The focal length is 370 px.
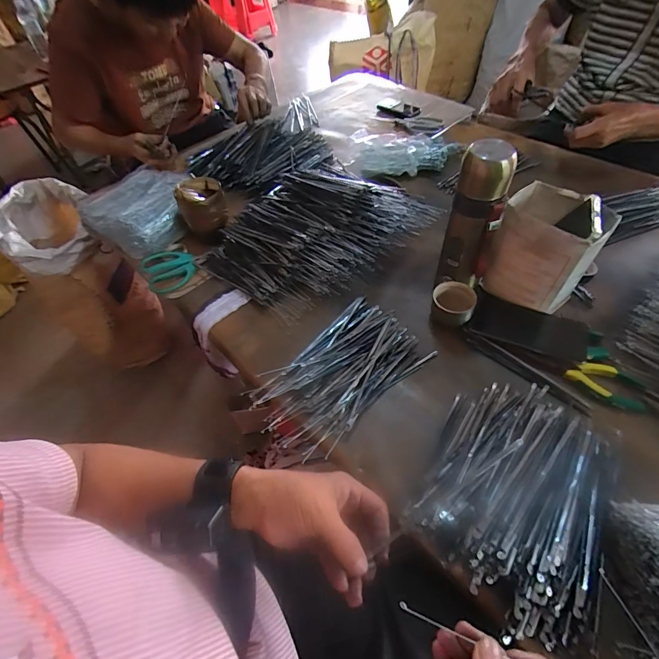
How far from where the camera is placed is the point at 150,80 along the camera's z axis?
92.6 cm

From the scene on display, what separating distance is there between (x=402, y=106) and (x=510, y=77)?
34.8cm

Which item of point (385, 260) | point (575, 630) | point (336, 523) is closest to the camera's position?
point (336, 523)

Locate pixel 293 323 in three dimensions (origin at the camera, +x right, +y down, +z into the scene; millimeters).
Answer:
(-60, -11, 609)

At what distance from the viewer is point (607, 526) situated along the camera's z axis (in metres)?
0.375

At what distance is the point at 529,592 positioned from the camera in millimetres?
336

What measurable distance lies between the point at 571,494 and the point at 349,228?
482 mm

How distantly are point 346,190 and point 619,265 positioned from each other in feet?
1.586

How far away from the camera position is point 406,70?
1.534 metres

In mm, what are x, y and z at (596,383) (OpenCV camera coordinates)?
(359, 72, 497)

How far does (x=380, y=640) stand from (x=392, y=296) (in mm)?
458

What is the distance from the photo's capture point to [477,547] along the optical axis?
0.354 meters

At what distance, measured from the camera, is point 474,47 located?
2.248m

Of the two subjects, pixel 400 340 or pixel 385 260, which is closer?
pixel 400 340

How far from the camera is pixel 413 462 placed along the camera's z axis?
45.9cm

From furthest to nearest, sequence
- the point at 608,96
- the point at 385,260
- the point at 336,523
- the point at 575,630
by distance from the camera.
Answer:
the point at 608,96 > the point at 385,260 > the point at 575,630 > the point at 336,523

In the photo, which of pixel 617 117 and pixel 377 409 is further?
pixel 617 117

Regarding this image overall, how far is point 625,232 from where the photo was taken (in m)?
0.679

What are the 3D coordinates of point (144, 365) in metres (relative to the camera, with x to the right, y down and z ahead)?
(-0.674, 0.130, 1.347)

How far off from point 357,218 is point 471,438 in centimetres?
40.2

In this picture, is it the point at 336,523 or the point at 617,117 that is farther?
the point at 617,117

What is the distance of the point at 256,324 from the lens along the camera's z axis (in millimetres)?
620

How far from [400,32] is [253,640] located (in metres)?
1.903
